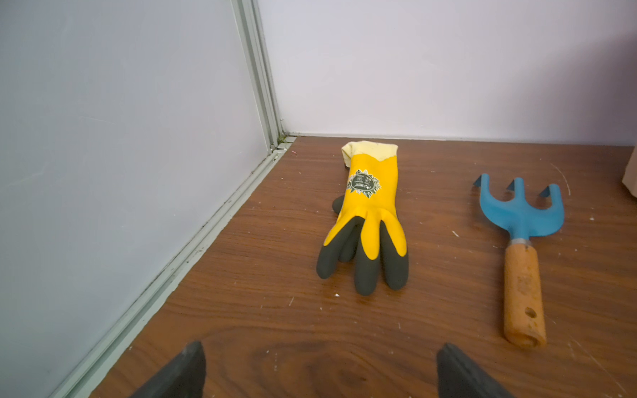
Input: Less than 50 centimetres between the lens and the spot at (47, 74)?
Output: Yep.
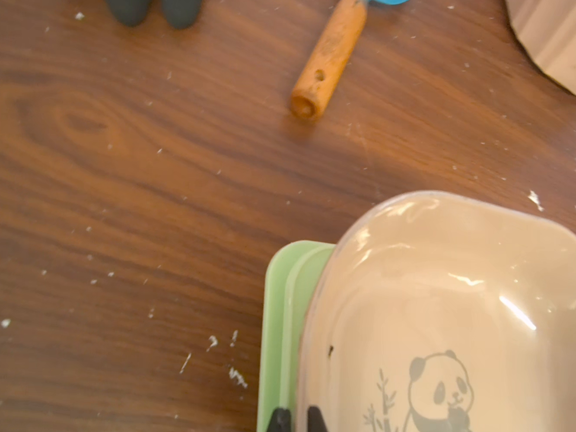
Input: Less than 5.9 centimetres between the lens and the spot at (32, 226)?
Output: Nope.
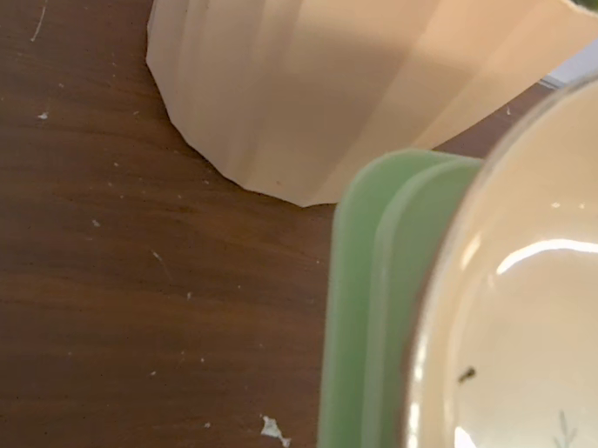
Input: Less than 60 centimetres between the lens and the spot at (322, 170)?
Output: Yep.
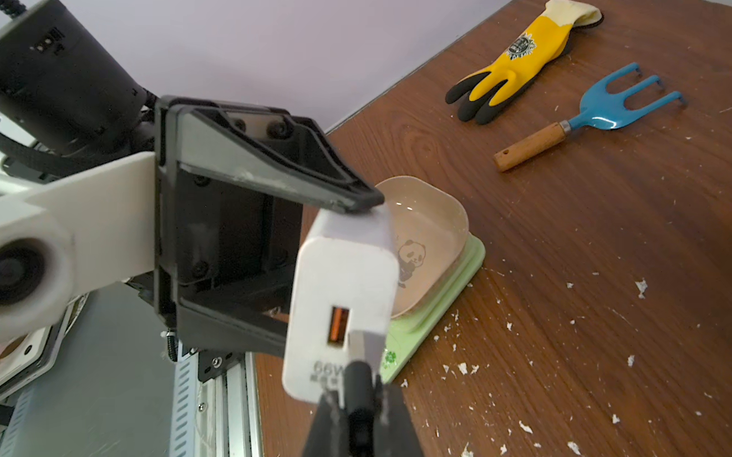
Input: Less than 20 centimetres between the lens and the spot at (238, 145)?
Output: Yep.
